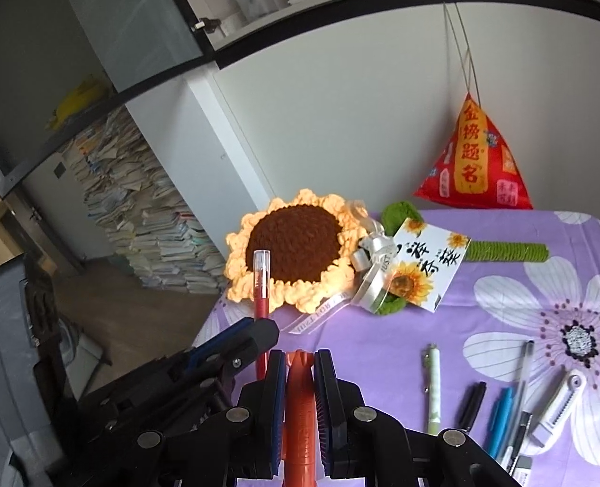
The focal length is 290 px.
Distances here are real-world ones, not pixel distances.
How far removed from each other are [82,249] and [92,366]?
2.078 meters

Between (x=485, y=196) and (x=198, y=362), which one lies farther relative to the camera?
(x=485, y=196)

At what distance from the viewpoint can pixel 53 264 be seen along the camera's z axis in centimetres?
290.4

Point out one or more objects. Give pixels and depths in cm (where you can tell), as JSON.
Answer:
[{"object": "eraser", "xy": [522, 468]}, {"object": "purple flowered cloth", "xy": [396, 338], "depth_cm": 27.8}, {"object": "red pouch", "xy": [474, 159], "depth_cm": 39.3}, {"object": "red pen", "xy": [261, 286], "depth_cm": 18.0}, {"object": "clear pen", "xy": [524, 376]}, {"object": "black pen", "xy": [472, 407], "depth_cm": 18.7}]

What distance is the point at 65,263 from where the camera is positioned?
103.84 inches

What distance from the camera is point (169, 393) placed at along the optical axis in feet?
0.349

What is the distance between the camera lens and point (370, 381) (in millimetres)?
253

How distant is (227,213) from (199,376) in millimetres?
700

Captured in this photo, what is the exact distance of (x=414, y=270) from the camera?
303mm

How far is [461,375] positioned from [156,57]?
0.750m

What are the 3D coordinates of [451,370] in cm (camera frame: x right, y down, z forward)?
(14.3, 11.5, 22.8)

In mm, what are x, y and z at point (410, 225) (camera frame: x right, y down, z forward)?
(138, -25, 349)

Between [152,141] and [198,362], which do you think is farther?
[152,141]

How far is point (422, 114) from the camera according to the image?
49.5 cm

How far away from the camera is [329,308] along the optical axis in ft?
1.044

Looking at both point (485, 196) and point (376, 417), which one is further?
point (485, 196)

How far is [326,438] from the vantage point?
2.65 inches

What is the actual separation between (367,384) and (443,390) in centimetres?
7.5
